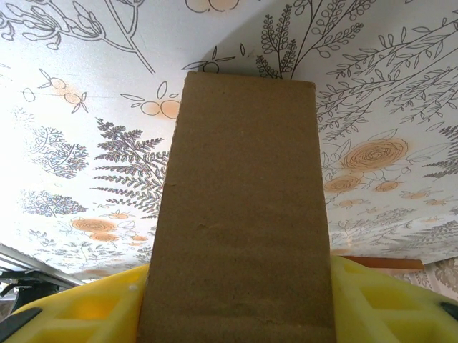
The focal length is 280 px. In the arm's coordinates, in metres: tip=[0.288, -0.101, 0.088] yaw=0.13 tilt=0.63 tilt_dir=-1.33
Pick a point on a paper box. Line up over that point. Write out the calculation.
Paper box: at (243, 214)
Spot straight below the gripper: (221, 103)
Gap right in the picture ≈ 0.003 m
Gap up in the picture ≈ 0.019 m, after correcting for the viewing angle (in raw pixels, the point is below the landing spot)
Picture right, in the arm's axes = (cos(yaw), sin(yaw)) = (cos(0.13), sin(0.13)) = (0.992, 0.130)
Picture up, in the arm's axes = (-sin(yaw), cos(yaw)) = (-0.130, 0.992)
Move = gap right × picture right + gap up × picture up = 0.003 × (0.992, 0.130) + 0.019 × (-0.130, 0.992) = (0.001, 0.019) m
New position = tip + move = (0.288, -0.101) + (0.001, 0.019) = (0.289, -0.082) m
Distance to move = √(0.001² + 0.019²) = 0.019 m
Already lined up (within 0.02 m)? 0.019 < 0.02, so yes
